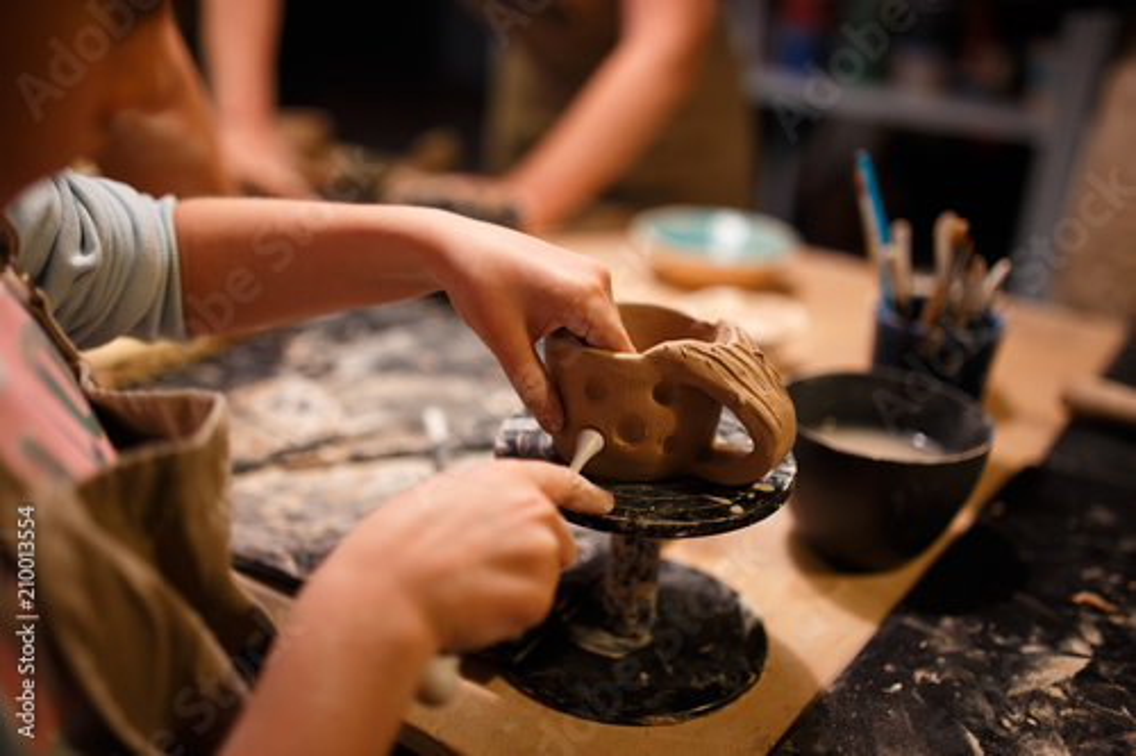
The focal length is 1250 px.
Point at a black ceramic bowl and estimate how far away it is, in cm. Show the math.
Position in the image: (882, 464)
Edges: (814, 550), (944, 384)
Size in the image = √((944 − 814)² + (550 − 384)²) = 211 px
Actual size ≈ 13.2 cm
Distance = focal length × actual size / size in the image = 1250 × 13.2 / 211 = 78.2 cm
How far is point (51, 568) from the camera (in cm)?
50.5
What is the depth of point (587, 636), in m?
0.721
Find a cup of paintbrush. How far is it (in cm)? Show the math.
Position in the image: (941, 309)
Edges: (939, 219), (946, 382)
Size in the image = √((946 − 939)² + (382 − 219)²) = 163 px
Actual size ≈ 12.4 cm
Distance = focal length × actual size / size in the image = 1250 × 12.4 / 163 = 95.1 cm
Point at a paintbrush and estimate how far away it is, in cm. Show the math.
Position in the image: (873, 219)
Edges: (862, 150), (887, 305)
Size in the image = √((887 − 862)² + (305 − 150)²) = 157 px
Actual size ≈ 12.0 cm
Distance = focal length × actual size / size in the image = 1250 × 12.0 / 157 = 95.5 cm
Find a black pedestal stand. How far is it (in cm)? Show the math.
Position in the image: (646, 600)
Edges: (600, 720), (725, 416)
Size in the image = √((725 − 600)² + (720 − 416)²) = 329 px
Actual size ≈ 18.6 cm
Distance = focal length × actual size / size in the image = 1250 × 18.6 / 329 = 70.7 cm
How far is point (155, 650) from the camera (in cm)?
54.1
